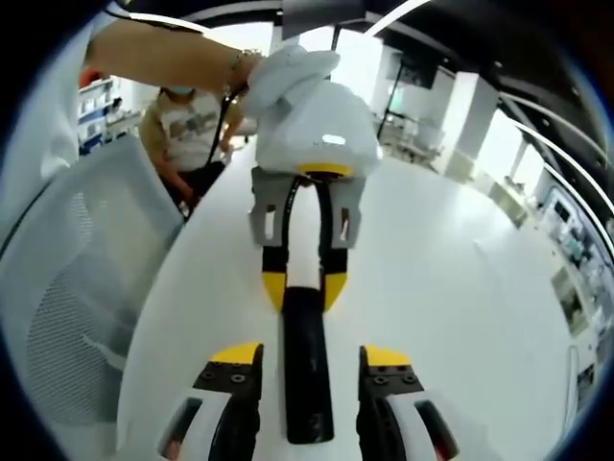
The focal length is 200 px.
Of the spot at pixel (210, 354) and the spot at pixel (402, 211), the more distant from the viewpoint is the spot at pixel (402, 211).
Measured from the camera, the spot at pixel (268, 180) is fifteen centimetres away.
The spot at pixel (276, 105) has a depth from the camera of nine centimetres.
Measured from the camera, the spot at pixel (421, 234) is thirty-four centimetres away.
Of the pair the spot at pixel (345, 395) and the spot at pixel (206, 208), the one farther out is the spot at pixel (206, 208).
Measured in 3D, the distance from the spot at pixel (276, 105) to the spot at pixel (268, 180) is seven centimetres.
